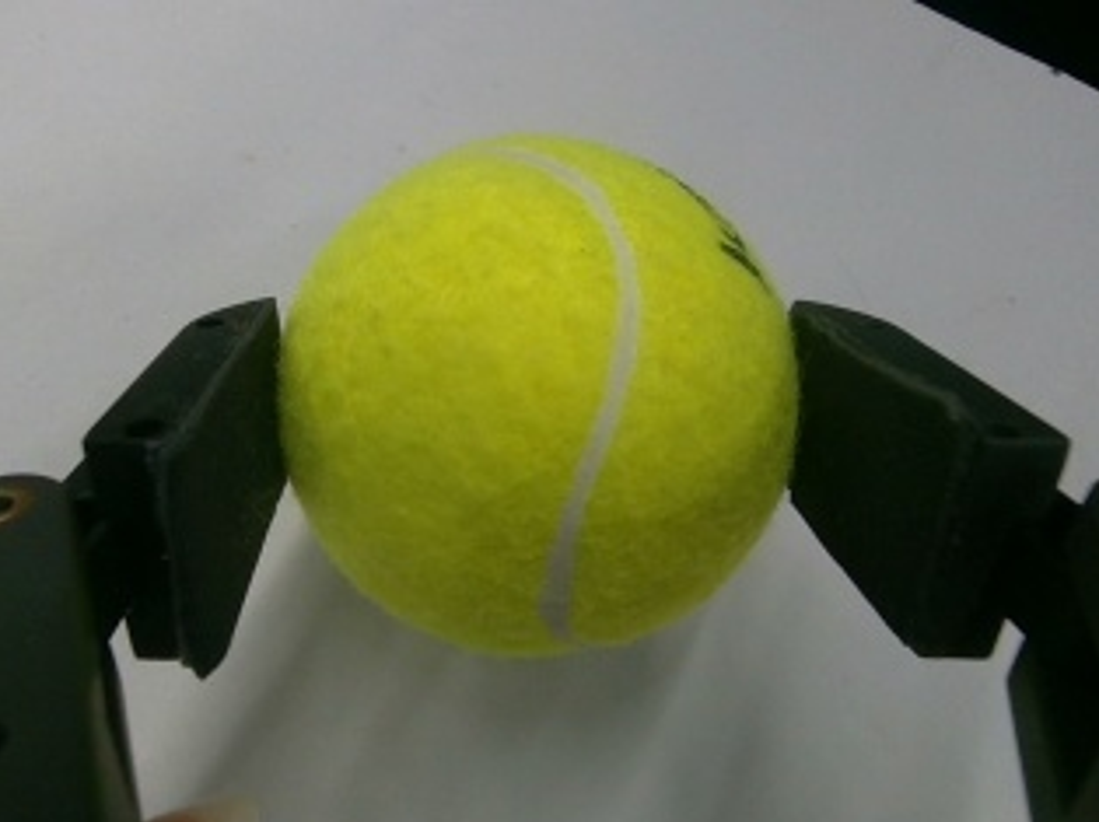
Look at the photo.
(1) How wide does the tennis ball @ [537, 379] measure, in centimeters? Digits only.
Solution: 5.6
